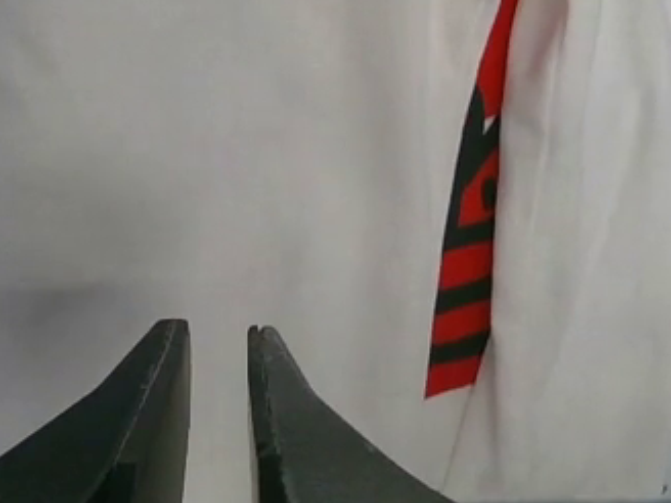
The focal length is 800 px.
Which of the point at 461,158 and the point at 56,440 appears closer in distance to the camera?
the point at 56,440

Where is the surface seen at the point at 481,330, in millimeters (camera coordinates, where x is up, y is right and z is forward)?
(-24, 44, 251)

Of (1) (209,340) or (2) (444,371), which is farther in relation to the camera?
(2) (444,371)

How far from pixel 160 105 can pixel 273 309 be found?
0.062 metres

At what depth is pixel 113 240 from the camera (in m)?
0.177

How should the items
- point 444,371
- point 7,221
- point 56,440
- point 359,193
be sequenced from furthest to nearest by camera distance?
1. point 444,371
2. point 359,193
3. point 7,221
4. point 56,440

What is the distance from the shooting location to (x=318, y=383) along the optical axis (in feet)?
0.727

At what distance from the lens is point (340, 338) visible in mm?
221

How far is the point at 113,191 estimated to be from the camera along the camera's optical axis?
174 millimetres

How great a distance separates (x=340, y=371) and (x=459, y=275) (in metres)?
0.045

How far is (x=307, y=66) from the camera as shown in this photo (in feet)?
0.626

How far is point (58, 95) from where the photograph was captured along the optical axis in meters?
0.160

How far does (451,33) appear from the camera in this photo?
208mm

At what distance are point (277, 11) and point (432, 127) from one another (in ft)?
0.185

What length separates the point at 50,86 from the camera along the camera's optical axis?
0.159 meters

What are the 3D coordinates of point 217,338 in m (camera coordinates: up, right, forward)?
(-0.022, -0.030, 0.200)

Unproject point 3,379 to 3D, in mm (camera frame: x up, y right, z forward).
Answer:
(-28, -74, 172)

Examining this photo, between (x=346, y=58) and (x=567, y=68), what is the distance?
0.211 ft

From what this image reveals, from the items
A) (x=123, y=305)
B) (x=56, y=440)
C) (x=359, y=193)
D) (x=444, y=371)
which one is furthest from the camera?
(x=444, y=371)

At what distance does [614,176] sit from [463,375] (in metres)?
0.080

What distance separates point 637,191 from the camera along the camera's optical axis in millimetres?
269

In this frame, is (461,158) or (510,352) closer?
(461,158)
